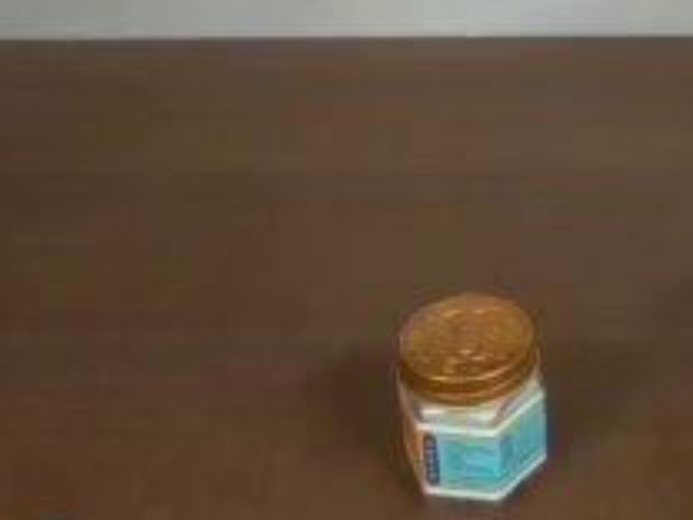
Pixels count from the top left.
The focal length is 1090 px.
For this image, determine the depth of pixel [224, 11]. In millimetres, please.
Roughly 648 mm
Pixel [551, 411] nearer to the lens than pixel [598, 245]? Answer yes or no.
Yes
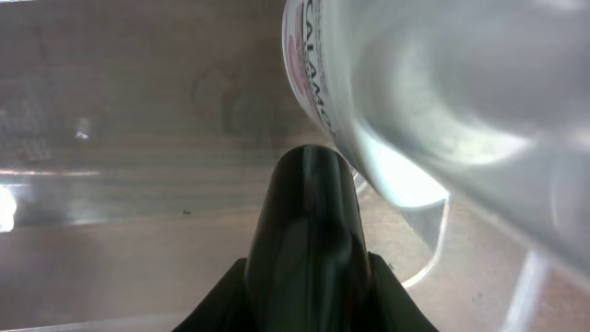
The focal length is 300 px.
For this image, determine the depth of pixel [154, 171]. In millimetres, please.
Roughly 163 mm
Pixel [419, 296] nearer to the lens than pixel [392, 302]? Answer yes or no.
No
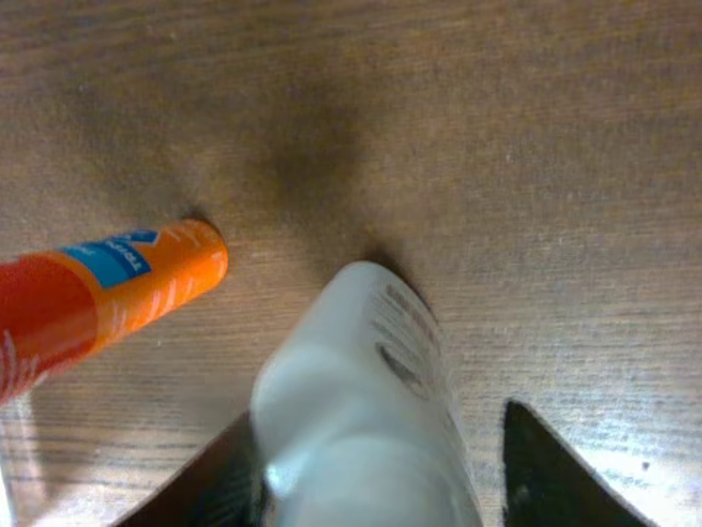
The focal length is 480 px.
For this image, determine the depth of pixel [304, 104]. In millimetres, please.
Roughly 163 mm
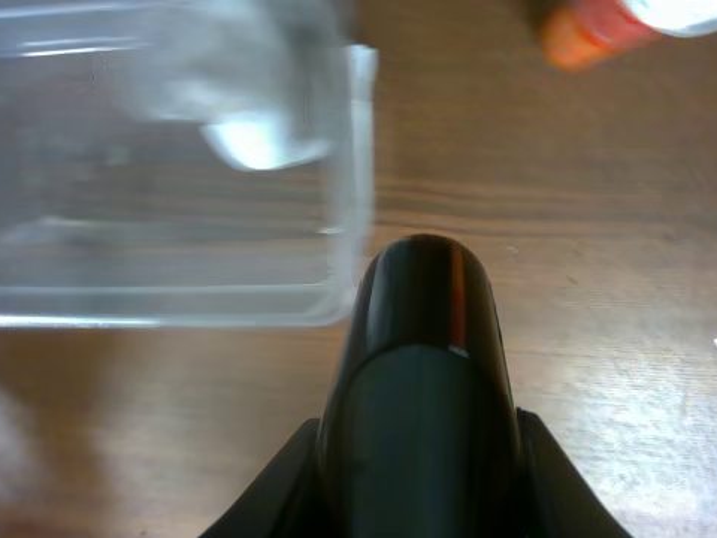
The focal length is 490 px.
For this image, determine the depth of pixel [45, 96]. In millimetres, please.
Roughly 290 mm
